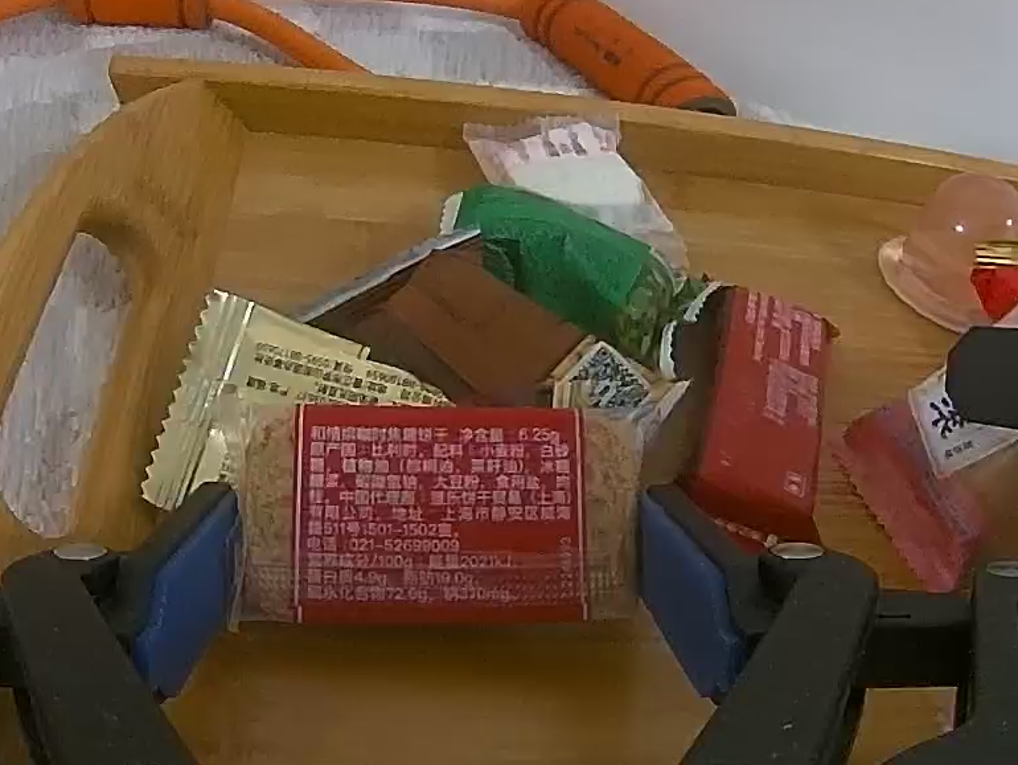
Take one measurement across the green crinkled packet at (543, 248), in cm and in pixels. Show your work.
Physical size ≈ 5.8 cm
Edge pixels: (452, 199), (673, 318)
Size in the image = sqrt((673 - 452)^2 + (318 - 199)^2) = 251 px
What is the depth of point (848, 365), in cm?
23.0
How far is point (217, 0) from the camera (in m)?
0.35
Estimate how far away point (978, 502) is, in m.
0.17
